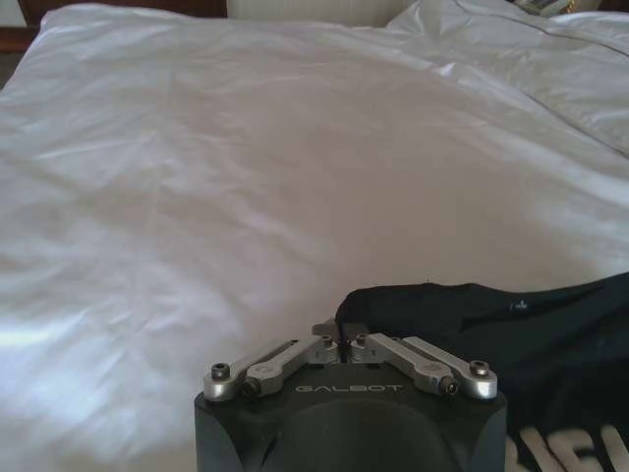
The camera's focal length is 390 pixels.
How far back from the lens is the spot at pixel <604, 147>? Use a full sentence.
The spot at pixel <604, 147> is at a depth of 683 mm.
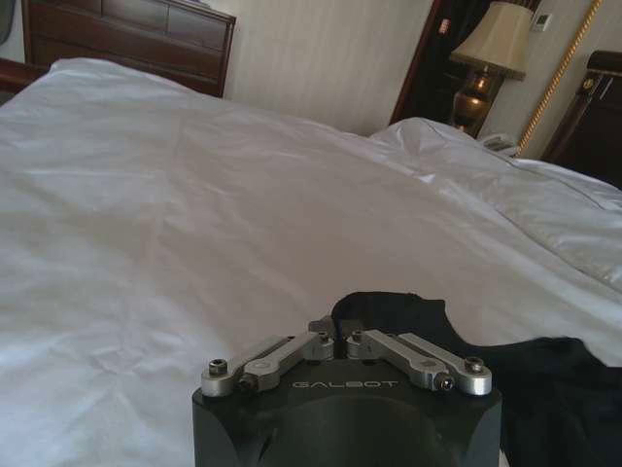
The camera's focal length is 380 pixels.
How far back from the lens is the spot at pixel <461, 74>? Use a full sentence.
The spot at pixel <461, 74> is at a depth of 3184 mm.
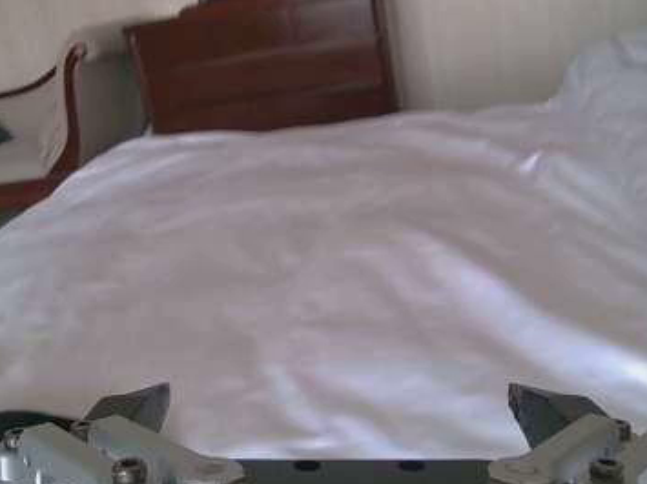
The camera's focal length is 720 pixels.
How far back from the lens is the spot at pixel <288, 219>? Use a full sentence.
The spot at pixel <288, 219> is at a depth of 1026 mm.
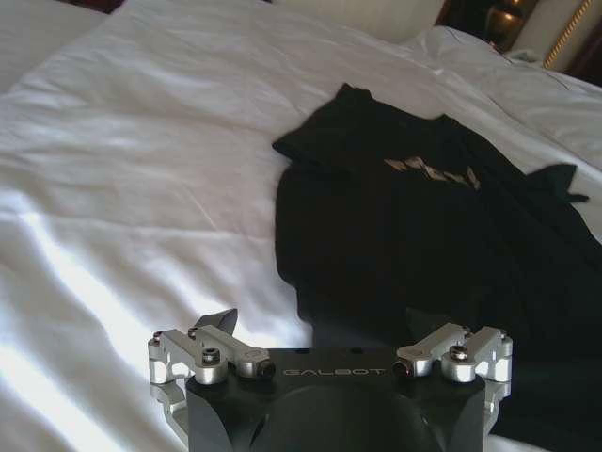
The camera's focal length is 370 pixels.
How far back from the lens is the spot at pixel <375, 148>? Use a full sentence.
The spot at pixel <375, 148> is at a depth of 589 mm.
